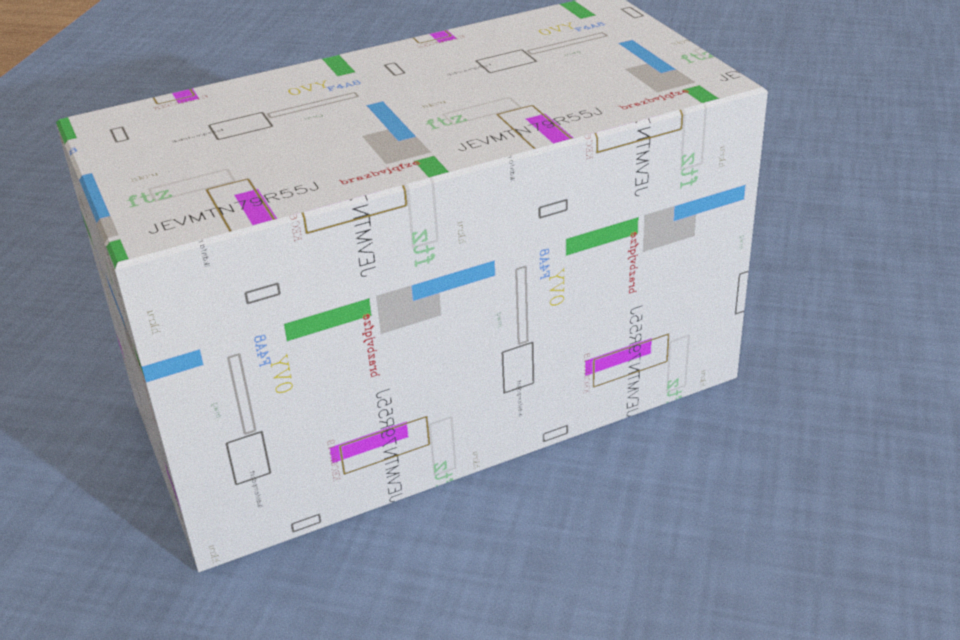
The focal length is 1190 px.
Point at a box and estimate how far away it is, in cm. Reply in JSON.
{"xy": [418, 258], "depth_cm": 22.9}
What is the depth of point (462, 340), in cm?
24.5
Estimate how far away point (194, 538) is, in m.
0.242
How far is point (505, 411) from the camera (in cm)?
26.1
